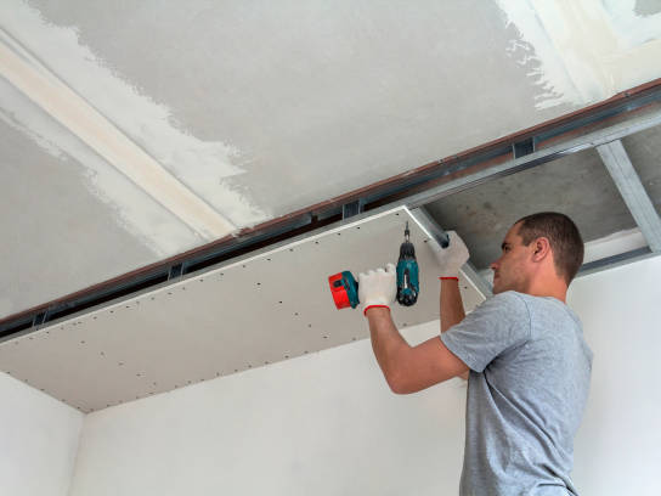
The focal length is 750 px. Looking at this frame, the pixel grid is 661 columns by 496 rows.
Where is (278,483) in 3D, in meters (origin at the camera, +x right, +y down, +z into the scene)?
(-0.20, 0.90, 2.86)

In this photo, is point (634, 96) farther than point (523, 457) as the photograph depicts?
Yes

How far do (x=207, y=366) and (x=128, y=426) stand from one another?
0.55m

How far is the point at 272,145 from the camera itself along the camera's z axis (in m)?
2.18

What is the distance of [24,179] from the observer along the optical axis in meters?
2.37

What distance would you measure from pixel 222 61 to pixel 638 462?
161 centimetres

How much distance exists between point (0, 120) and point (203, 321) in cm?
109

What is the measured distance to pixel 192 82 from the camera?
6.52ft

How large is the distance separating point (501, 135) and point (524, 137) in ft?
0.29

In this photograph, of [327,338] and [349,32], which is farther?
[327,338]

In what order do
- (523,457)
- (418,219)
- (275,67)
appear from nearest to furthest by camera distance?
(523,457), (275,67), (418,219)

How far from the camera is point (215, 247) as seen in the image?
2.67 m

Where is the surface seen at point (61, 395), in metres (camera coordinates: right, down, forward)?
(-1.26, 0.69, 3.50)

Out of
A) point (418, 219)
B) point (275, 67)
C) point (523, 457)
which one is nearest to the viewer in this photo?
point (523, 457)

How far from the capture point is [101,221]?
2530mm

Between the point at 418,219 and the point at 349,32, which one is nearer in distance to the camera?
the point at 349,32

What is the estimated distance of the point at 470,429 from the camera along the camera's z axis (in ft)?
5.71

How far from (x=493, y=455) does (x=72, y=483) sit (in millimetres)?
2464

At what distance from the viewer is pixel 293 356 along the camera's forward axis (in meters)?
3.11

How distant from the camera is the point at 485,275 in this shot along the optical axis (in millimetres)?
2760

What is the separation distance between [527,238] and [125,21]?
1204mm

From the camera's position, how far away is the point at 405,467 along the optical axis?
2.57m

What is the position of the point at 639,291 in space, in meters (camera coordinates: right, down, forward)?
(1.00, 0.14, 2.43)
